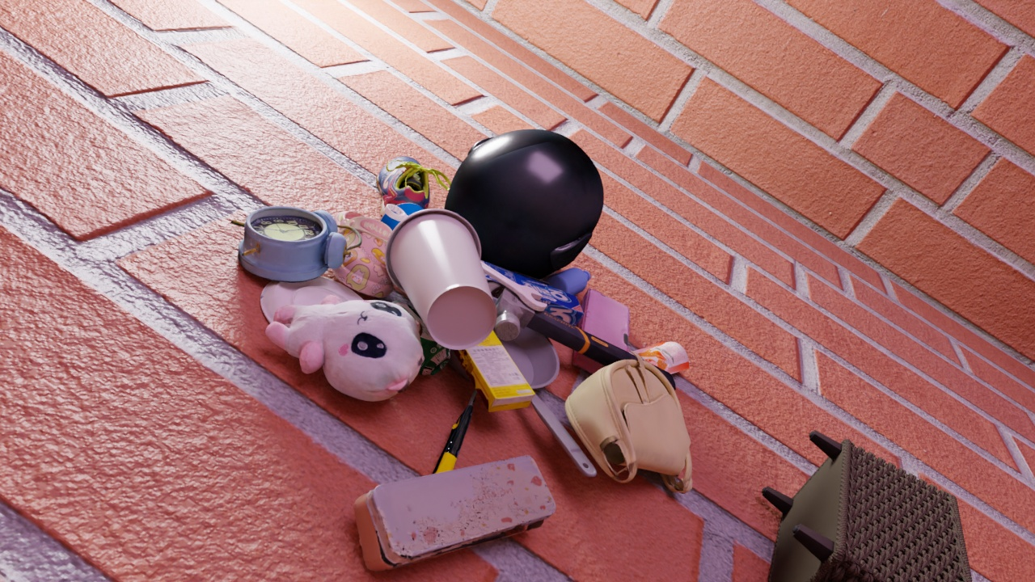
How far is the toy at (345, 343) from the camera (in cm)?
85.6
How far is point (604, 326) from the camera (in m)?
1.227
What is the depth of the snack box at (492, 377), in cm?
94.5
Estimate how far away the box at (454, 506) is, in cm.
75.0
